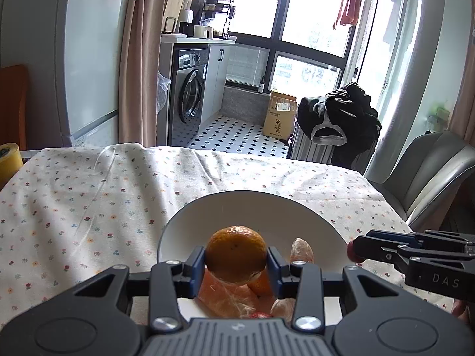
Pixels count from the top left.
how wide is the smaller orange fruit near (235, 251), more than 1.5 cm?
a. Yes
b. No

a. Yes

What depth does the camera see the smaller orange fruit near (235, 251) at?
a. 6 cm
b. 13 cm
c. 3 cm

b. 13 cm

Quick check: how far is the white bowl near (278, 218) from the smaller orange fruit near (235, 251)?
a. 19 cm
b. 9 cm
c. 13 cm
d. 26 cm

a. 19 cm

